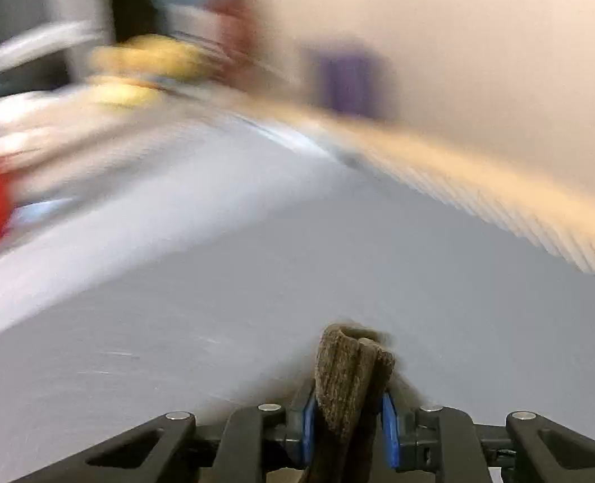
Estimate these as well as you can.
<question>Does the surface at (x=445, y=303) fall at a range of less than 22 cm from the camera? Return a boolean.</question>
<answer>False</answer>
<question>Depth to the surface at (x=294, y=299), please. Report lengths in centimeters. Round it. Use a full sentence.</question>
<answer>The surface at (x=294, y=299) sits 52 cm from the camera.</answer>
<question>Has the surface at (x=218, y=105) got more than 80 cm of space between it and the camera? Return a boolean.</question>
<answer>True</answer>
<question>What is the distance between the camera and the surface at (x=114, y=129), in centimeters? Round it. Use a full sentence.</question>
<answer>The range from the camera to the surface at (x=114, y=129) is 135 cm.</answer>
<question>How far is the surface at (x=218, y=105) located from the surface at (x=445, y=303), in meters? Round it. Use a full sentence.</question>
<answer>The straight-line distance between the surface at (x=218, y=105) and the surface at (x=445, y=303) is 1.28 m.</answer>
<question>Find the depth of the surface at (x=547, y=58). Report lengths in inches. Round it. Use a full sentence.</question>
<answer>The surface at (x=547, y=58) is at a depth of 32 in.</answer>
